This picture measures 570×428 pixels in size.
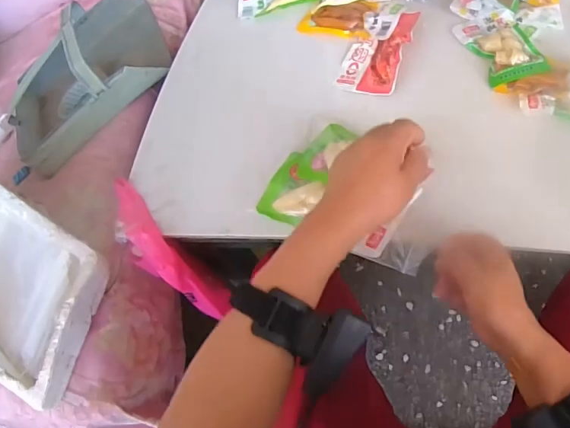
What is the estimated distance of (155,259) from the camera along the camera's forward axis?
0.536 m

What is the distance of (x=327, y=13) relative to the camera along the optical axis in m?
0.594

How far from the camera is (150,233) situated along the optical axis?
0.520 metres

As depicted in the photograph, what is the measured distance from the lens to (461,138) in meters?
0.468

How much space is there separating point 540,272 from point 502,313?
599mm

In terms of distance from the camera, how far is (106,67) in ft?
2.409

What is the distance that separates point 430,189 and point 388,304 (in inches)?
19.03

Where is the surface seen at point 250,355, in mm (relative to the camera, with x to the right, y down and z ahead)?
(-26, 92, 306)

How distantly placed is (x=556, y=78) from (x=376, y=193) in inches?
11.72

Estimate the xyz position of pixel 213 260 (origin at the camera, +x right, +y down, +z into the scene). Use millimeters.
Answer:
(-111, 65, 705)

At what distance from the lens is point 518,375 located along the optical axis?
321 millimetres

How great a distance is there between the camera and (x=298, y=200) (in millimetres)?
474

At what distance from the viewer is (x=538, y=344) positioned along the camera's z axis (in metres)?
0.314

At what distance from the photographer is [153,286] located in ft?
2.213

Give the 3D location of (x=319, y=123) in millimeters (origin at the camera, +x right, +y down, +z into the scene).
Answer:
(36, -106, 545)
